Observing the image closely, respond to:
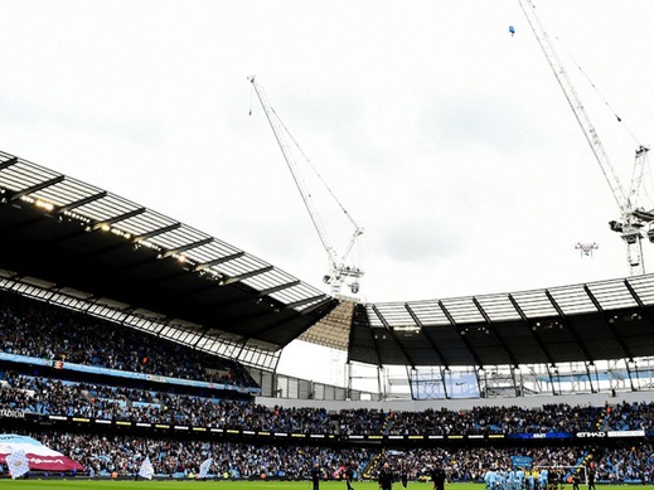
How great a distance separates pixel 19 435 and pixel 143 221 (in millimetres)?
20709

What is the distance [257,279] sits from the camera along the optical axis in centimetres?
7328

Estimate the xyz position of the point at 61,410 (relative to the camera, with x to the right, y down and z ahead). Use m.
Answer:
(-22.53, 13.99, 67.71)

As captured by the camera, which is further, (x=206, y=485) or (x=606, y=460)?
(x=606, y=460)

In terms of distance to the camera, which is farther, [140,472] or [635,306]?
[635,306]

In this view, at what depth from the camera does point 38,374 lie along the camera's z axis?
7525 centimetres

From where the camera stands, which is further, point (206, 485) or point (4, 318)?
point (4, 318)

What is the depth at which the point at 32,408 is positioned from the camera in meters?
65.3

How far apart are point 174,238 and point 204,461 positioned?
22029mm

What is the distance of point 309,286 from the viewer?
247 ft

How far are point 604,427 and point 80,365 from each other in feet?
168

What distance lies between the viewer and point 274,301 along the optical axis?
78850 millimetres

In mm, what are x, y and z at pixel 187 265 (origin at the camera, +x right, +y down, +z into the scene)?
(-12350, 1778, 70333)

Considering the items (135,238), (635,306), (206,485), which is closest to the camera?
(206,485)

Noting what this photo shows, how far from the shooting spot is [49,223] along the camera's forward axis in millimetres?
61431

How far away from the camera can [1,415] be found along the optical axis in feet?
207

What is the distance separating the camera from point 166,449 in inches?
2905

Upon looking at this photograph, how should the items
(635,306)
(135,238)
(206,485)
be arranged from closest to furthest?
(206,485) < (135,238) < (635,306)

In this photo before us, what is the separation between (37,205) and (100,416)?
21444 millimetres

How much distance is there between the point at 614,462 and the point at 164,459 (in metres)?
41.2

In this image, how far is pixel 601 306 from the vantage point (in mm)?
77212

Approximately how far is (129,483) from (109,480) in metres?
5.73

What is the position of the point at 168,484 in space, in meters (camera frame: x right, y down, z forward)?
(-11.00, 16.59, 55.33)
